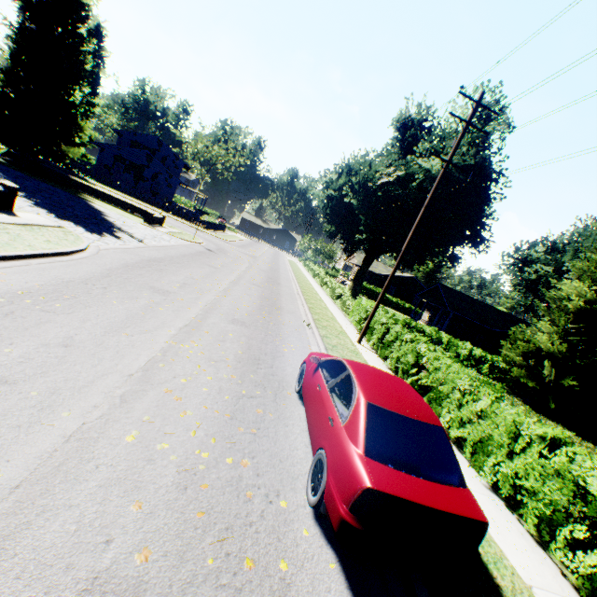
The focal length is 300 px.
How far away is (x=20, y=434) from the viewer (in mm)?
3295

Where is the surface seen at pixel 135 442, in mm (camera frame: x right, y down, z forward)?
(-2089, 1849, 3830)

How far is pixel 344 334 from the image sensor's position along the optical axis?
14.9 metres

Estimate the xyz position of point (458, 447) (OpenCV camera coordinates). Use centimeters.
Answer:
(416, 387, 776)

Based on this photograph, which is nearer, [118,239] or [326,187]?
[118,239]

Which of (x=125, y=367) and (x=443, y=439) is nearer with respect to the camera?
(x=443, y=439)

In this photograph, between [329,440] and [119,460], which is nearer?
[119,460]

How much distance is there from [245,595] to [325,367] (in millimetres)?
3599

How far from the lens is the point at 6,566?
2.29 metres

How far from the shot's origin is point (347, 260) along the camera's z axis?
6144 cm

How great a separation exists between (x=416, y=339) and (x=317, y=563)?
390 inches

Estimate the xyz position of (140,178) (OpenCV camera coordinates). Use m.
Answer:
(-22.61, -17.14, 42.69)

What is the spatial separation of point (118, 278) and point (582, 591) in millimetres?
11864

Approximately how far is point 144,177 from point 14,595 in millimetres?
49385

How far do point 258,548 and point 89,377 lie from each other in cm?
344

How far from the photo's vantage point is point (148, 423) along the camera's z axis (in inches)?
167

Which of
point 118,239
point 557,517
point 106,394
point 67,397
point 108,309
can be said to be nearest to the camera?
point 67,397

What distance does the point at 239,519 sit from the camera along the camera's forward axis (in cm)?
345

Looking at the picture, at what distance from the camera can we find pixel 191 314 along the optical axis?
8.87m

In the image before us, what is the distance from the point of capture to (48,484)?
294 centimetres

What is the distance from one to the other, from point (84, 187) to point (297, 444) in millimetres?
27577

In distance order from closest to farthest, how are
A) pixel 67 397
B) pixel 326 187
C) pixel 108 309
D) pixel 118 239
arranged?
1. pixel 67 397
2. pixel 108 309
3. pixel 118 239
4. pixel 326 187

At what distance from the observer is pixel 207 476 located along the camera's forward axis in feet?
12.5
